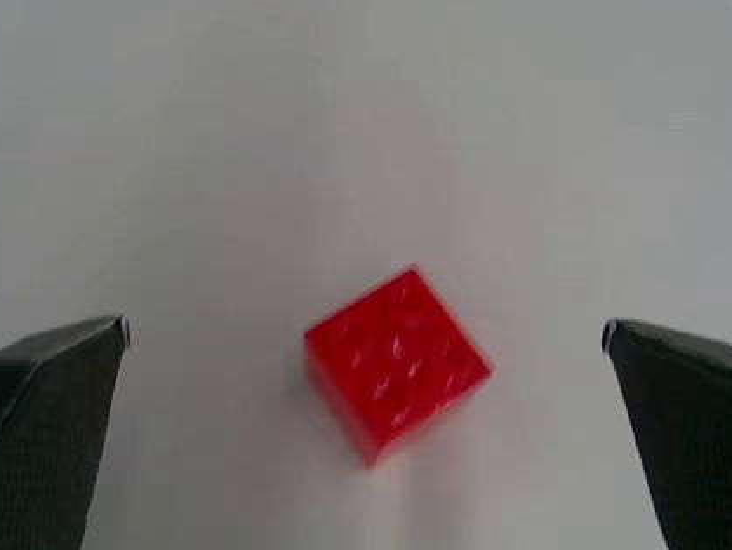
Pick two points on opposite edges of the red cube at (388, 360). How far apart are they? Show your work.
Actual size ≈ 3.0 cm
Opposite edges: (349, 307), (431, 418)
Apparent size = sqrt((431 - 349)^2 + (418 - 307)^2) = 138 px
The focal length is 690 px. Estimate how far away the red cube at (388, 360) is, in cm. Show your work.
Distance = focal length * actual size / apparent size = 690 * 3.0 / 138 = 15.0 cm
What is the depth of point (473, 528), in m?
0.164
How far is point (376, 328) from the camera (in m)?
0.154
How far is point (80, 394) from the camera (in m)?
0.084
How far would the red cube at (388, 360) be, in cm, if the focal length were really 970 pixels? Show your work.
Distance = focal length * actual size / apparent size = 970 * 3.0 / 138 = 21.1 cm
